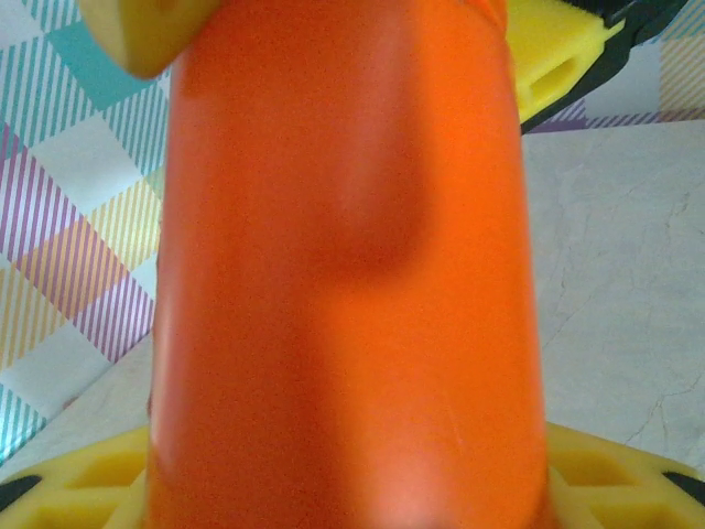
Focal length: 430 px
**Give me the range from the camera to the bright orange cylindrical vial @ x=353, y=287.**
Approx. 4.8 cm

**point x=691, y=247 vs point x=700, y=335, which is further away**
Point x=691, y=247

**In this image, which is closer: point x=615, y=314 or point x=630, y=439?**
Point x=630, y=439

